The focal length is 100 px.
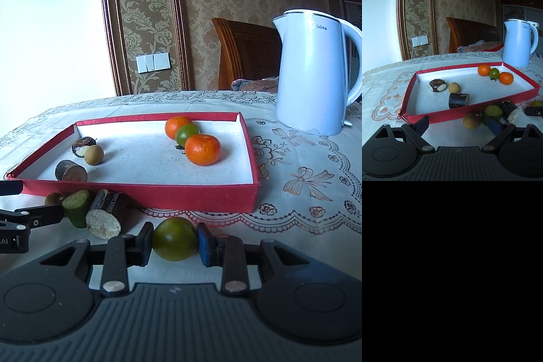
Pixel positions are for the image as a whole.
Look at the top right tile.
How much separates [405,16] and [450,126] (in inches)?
37.82

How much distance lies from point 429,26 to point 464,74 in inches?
34.33

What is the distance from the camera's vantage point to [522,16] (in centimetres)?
217.7

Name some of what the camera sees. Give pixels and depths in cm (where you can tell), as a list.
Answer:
- wooden headboard [470,34]: 135.5 cm
- red tray [445,115]: 16.9 cm
- white electric kettle [518,43]: 36.9 cm
- green tomato [494,73]: 28.7 cm
- dark water chestnut [438,85]
- tan longan [454,88]: 24.1 cm

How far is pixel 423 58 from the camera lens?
60.0 centimetres

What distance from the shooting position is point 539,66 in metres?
0.430

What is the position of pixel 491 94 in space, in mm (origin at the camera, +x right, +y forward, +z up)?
(95, 242, -10)

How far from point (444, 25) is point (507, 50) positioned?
971 mm

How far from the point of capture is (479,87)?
0.896 ft

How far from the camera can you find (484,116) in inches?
6.45

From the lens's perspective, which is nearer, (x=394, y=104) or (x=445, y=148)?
(x=445, y=148)

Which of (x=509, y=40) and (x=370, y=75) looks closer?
(x=509, y=40)

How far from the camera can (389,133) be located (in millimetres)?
74

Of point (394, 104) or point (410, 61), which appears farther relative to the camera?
point (410, 61)

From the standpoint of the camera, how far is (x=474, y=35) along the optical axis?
1436 mm

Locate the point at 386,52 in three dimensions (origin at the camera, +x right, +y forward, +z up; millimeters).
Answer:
(-573, 721, 326)

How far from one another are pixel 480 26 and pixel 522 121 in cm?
191.3

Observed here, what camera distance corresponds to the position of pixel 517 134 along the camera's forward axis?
81 mm
